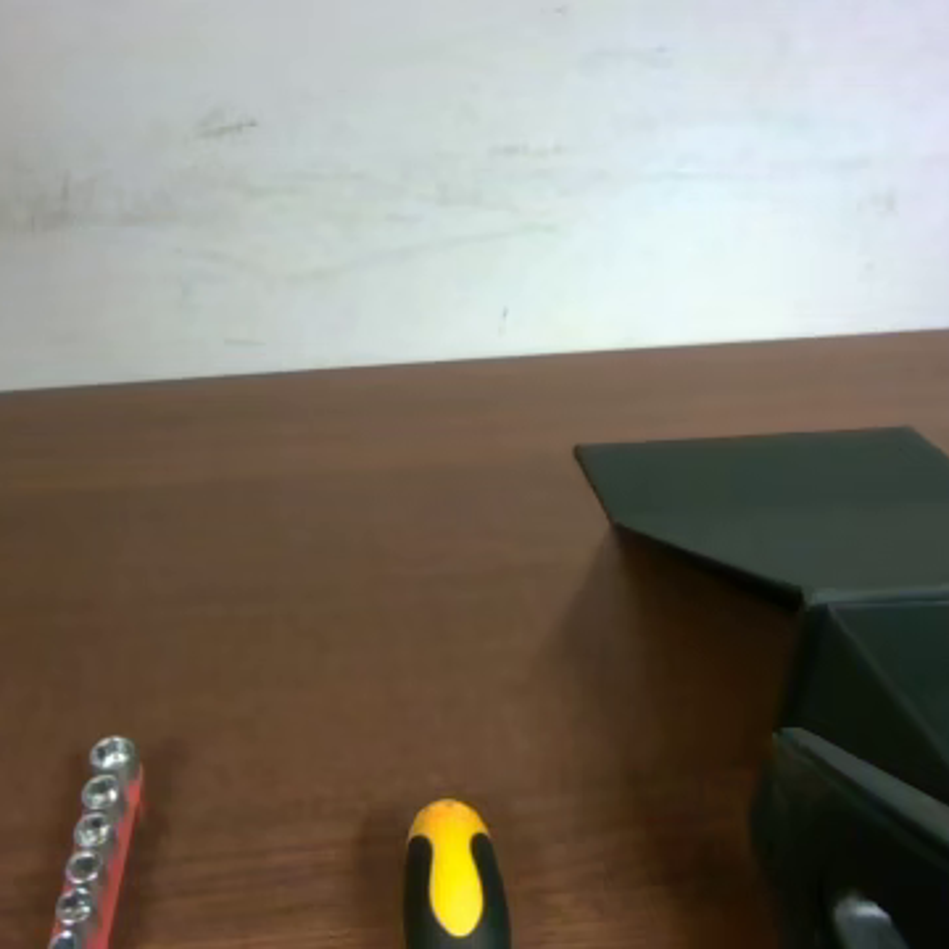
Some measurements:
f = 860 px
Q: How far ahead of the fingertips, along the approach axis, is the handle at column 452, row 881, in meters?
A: 0.091 meters.
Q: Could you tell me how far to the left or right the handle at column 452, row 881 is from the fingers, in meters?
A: Right by 0.028 meters.
